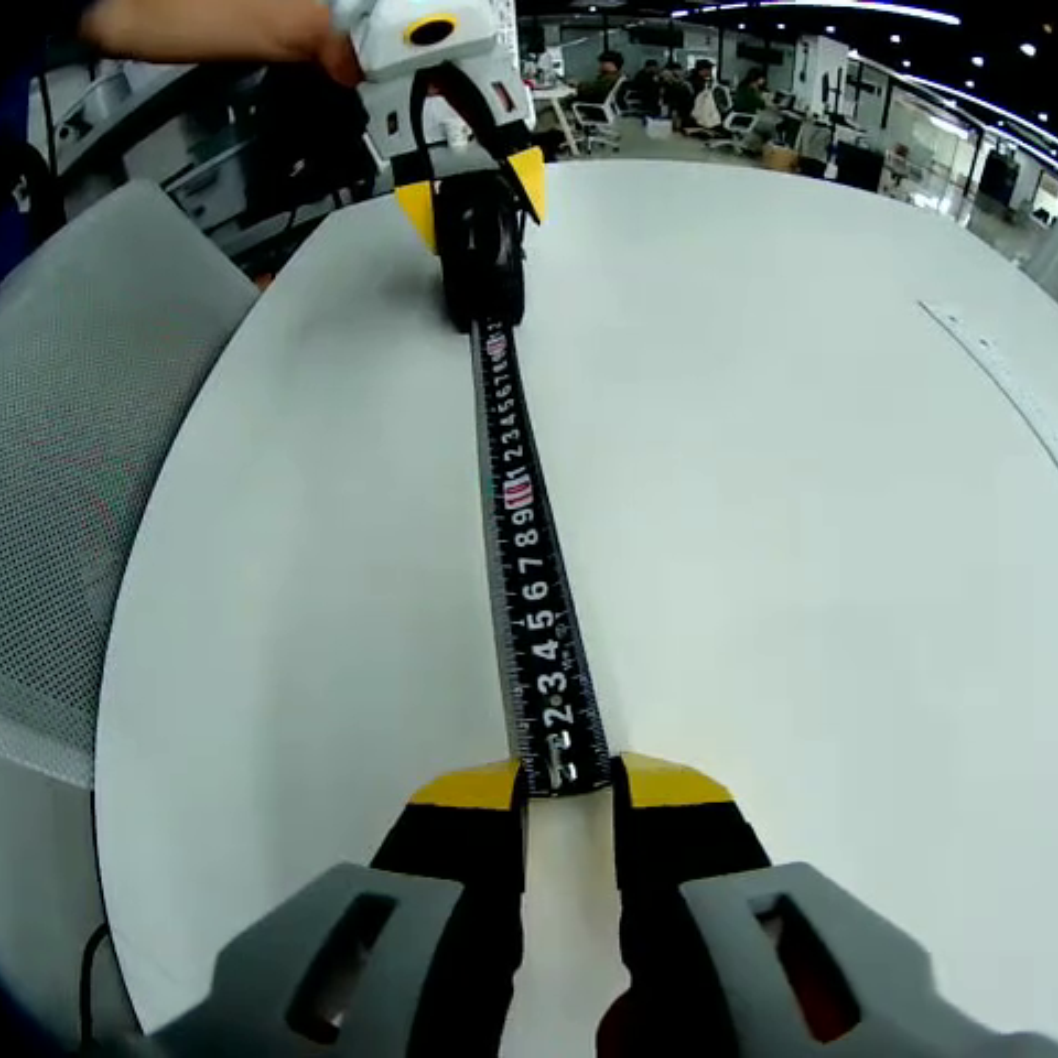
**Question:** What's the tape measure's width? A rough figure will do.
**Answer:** roughly 2cm

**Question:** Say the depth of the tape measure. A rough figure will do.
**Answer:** roughly 12cm

